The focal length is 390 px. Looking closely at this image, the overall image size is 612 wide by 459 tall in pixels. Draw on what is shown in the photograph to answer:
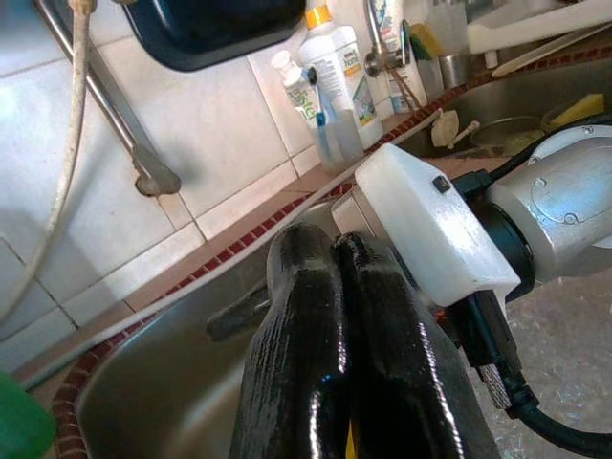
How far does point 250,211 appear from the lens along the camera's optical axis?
0.599m

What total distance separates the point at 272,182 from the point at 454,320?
529mm

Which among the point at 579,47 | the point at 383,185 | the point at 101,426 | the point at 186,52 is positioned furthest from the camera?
the point at 579,47

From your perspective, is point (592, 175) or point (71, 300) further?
point (71, 300)

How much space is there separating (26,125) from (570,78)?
2.709 ft

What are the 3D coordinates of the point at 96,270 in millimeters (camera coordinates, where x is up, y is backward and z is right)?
(-49, -470, -263)

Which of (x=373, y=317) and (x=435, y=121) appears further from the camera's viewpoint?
(x=435, y=121)

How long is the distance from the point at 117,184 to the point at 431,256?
46.7 centimetres

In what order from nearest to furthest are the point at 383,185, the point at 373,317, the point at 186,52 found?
the point at 373,317 < the point at 383,185 < the point at 186,52

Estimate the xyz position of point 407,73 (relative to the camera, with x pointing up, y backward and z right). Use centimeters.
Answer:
(29.1, -70.8, 18.2)

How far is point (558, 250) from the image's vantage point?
0.142 m

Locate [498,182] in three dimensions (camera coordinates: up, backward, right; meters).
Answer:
(0.020, -0.157, 0.078)

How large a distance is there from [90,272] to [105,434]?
0.661 feet

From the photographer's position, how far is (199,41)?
0.483m

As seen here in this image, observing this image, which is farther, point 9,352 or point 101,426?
point 9,352

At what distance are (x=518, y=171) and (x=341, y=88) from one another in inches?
19.45

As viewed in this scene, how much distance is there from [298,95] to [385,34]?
0.857 feet

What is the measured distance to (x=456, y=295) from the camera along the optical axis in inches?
3.96

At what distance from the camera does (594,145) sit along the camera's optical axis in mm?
149

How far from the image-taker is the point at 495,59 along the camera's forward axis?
806 millimetres

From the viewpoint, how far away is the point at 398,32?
2.197ft

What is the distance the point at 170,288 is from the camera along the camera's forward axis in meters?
0.468

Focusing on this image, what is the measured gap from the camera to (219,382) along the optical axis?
0.476 metres
